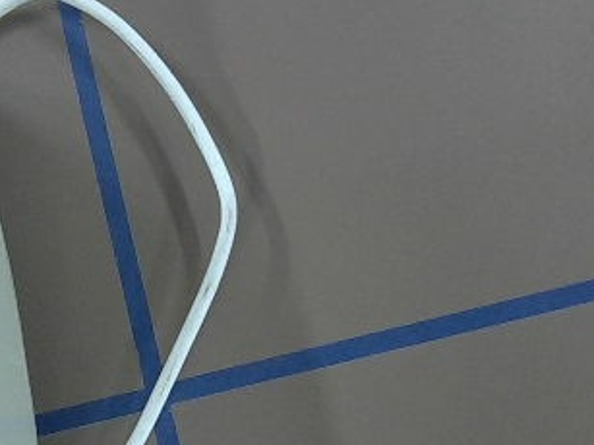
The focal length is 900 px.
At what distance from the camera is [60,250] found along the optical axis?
1.389 ft

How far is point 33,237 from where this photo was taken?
423 mm

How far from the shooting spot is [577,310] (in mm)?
440

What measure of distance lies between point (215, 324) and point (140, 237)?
0.055m

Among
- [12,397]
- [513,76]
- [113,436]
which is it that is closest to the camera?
[12,397]

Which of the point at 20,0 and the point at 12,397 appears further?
the point at 20,0

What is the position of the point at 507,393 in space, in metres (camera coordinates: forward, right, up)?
(0.433, 0.098, -0.080)

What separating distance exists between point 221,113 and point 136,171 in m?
0.050

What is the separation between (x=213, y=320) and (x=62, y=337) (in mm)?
72

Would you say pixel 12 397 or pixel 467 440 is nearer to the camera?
pixel 12 397

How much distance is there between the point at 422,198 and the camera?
1.446 feet

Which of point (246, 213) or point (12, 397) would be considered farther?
point (246, 213)

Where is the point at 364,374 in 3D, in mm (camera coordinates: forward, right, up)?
(429, 32, -72)

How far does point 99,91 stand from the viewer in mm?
434

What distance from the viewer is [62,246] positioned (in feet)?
1.390

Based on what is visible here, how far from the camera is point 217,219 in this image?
16.98 inches

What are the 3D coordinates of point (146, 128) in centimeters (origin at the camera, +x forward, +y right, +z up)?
(43.4, -7.4, 4.6)

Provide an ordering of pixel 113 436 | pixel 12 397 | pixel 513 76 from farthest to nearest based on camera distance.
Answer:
1. pixel 513 76
2. pixel 113 436
3. pixel 12 397

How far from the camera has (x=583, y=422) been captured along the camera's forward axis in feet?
1.425

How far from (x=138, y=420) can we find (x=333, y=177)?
0.148 meters

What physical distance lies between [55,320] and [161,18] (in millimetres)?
157

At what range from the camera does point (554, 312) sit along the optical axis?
1.442 feet

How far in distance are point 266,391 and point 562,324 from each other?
0.472ft
